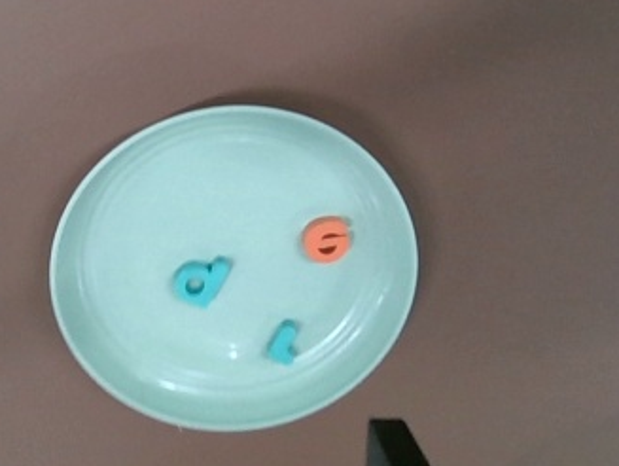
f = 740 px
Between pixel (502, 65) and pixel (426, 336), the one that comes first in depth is pixel (502, 65).
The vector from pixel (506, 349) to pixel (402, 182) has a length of 13.4 centimeters.
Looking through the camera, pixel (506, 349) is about 47.5 centimeters away.
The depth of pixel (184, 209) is 39.7 centimeters.
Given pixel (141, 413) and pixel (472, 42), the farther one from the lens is pixel (141, 413).
